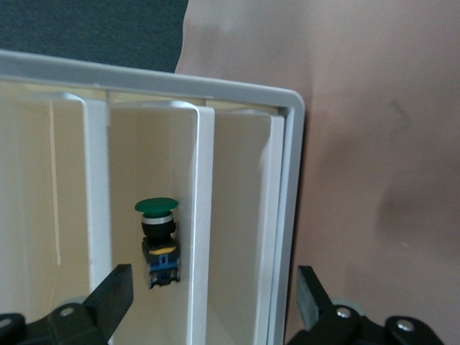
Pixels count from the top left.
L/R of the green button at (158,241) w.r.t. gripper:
Left
